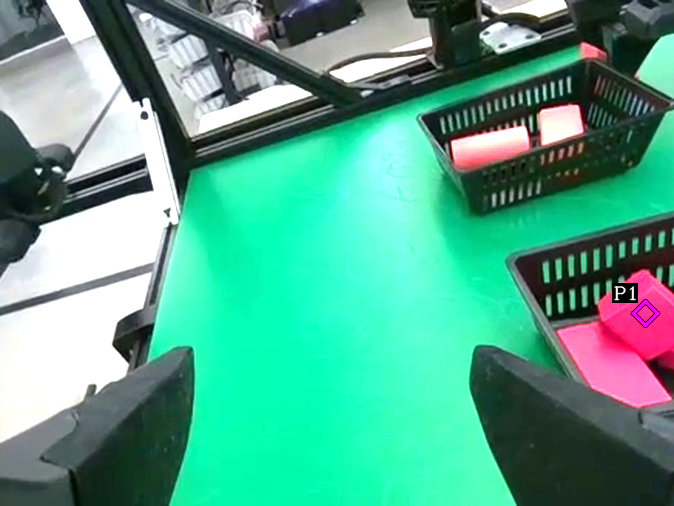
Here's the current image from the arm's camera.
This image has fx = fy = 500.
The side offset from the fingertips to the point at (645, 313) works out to 16.7 centimetres to the right.
